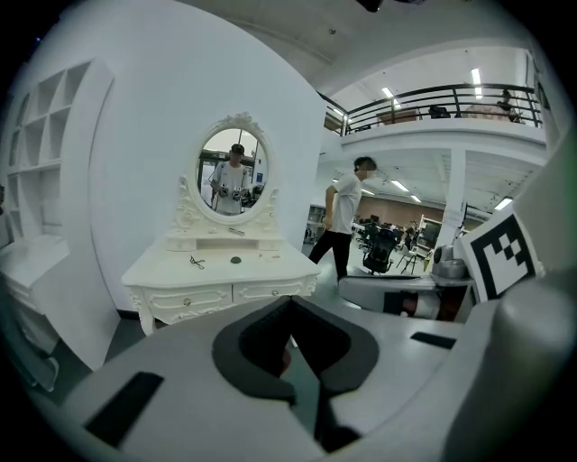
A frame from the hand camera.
Please compute the straight-line distance between the spot at pixel (294, 154) and the spot at pixel (257, 305). Answer in millimetres.
Answer:
1054 mm
Please compute the straight-line distance between the spot at pixel (328, 128) and the spot at pixel (275, 135). Answer in millimetres.
Answer:
3348 mm
Please compute the straight-line distance between the spot at pixel (383, 152) and the spot at pixel (194, 261). Answer in millimetres.
Answer:
3355 mm
distance camera the spot at pixel (194, 261)
Answer in millimetres.
Answer:
586 mm
